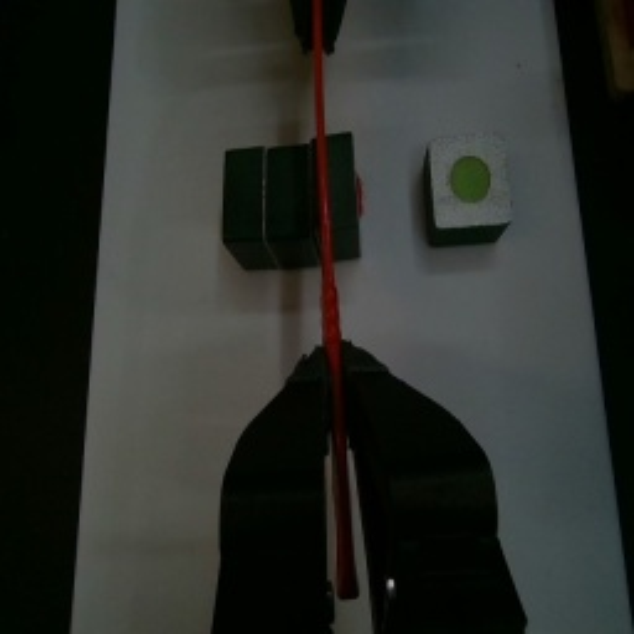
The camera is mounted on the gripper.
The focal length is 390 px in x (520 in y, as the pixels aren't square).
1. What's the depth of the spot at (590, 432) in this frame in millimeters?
166
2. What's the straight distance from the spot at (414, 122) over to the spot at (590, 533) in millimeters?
161
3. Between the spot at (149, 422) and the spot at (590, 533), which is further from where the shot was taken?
spot at (149, 422)
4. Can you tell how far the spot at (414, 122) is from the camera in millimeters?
197
